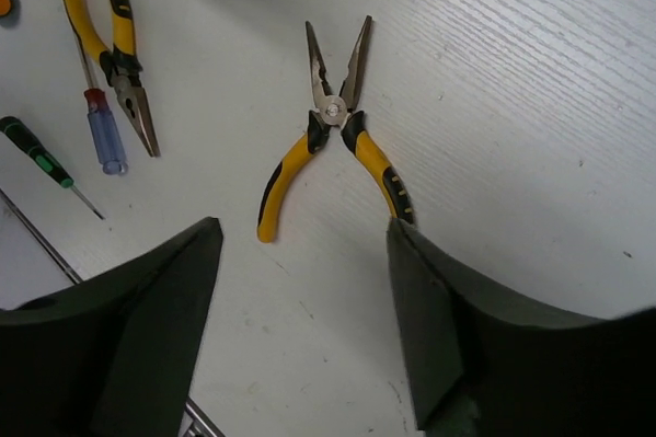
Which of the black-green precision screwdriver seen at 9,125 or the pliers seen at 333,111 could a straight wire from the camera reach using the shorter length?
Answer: The pliers.
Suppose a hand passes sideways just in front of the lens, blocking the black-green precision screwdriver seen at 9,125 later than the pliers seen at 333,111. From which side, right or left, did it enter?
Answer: Right.
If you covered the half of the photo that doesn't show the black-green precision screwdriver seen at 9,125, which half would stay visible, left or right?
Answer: Left.
